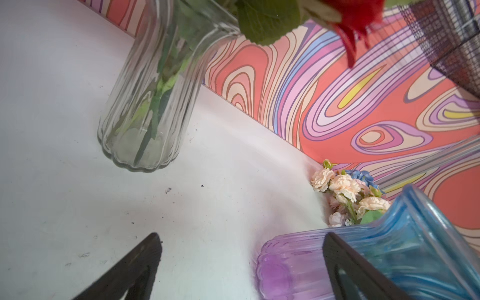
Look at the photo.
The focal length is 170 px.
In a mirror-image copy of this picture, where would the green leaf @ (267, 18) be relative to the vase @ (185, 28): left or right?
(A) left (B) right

(A) left

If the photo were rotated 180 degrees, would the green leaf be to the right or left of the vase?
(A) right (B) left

(B) left

